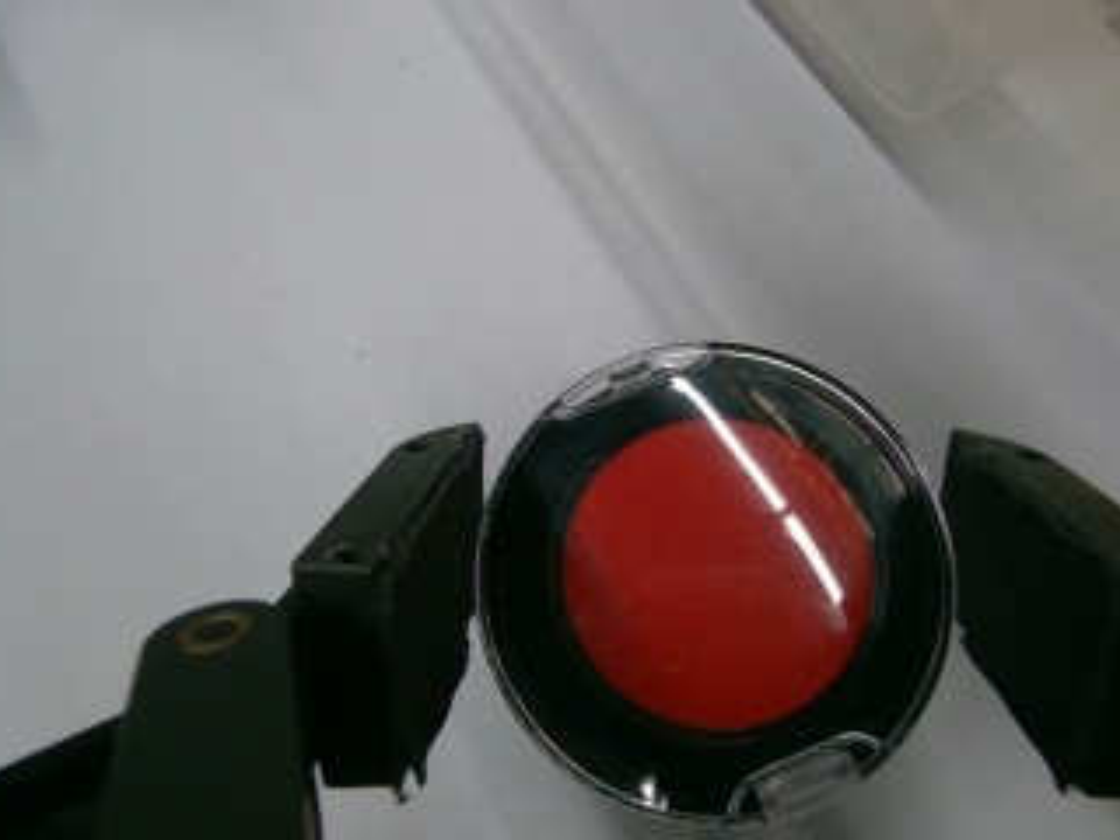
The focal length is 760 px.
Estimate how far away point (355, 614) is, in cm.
6.4
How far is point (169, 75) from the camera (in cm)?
17.7
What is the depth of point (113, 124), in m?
0.173
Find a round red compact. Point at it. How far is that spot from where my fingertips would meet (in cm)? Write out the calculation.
Where the fingertips would meet: pixel (695, 478), depth ≈ 11.2 cm
Round red compact: pixel (715, 558), depth ≈ 8.3 cm
Forward = object depth - fingertip depth = 8.3 - 11.2 = -2.9 cm
Right of the fingertips ≈ 0.0 cm
Down from the fingertips ≈ 0.7 cm
Total distance = √(forward² + right² + down²) = √((-2.9)² + 0.0² + 0.7²) = 3.0 cm
